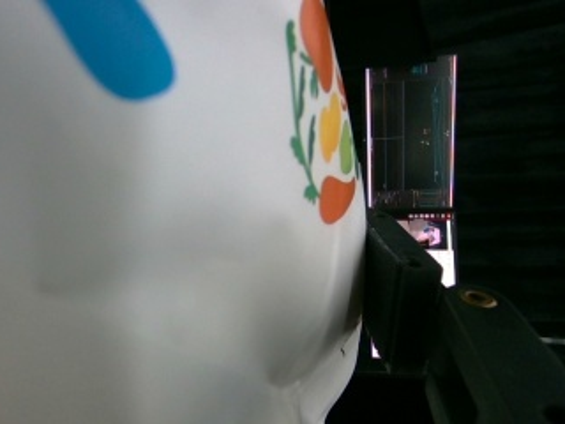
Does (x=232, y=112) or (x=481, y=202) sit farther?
(x=481, y=202)

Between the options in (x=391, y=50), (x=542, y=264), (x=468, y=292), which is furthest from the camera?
(x=542, y=264)

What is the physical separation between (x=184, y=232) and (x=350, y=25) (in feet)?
5.704

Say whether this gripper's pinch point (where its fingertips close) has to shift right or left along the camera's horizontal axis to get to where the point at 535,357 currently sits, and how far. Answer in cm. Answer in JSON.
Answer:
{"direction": "right", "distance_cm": 4.0}

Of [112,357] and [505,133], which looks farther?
[505,133]

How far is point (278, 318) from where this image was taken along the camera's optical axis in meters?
0.080

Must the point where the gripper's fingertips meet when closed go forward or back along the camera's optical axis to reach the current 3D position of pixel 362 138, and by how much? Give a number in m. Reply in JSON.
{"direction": "forward", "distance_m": 1.740}

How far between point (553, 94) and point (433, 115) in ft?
1.573

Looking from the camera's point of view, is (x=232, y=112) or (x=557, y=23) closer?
(x=232, y=112)

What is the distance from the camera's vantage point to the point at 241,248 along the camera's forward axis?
0.071 metres

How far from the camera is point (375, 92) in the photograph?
1.792 metres

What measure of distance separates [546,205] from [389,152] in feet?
2.364

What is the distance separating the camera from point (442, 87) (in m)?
1.723

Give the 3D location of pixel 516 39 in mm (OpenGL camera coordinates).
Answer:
(980, 725, -1687)

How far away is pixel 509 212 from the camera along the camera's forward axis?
1832 millimetres

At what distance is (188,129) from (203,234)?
1.8 cm

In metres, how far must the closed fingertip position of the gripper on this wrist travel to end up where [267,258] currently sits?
0.037

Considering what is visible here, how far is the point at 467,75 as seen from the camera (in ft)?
5.730

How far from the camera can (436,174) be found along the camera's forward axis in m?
1.803

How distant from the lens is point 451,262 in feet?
6.079

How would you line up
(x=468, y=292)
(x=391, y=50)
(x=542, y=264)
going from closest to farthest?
(x=468, y=292)
(x=391, y=50)
(x=542, y=264)

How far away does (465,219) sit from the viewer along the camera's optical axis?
187.9cm

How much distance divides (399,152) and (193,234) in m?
1.864

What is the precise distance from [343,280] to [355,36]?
1701mm

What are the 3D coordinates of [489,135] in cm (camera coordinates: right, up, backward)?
(91.9, 34.2, -178.0)

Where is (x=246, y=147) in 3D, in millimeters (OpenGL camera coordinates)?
(-7, 12, -69)

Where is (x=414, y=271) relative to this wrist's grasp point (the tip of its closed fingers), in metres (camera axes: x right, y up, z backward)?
(0.028, -0.006, 0.030)
